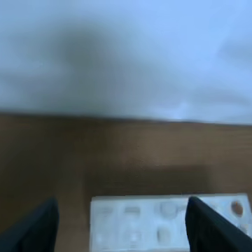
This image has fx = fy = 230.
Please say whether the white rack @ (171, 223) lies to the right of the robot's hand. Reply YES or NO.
YES
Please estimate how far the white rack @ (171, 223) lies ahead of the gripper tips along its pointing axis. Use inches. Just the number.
3.9
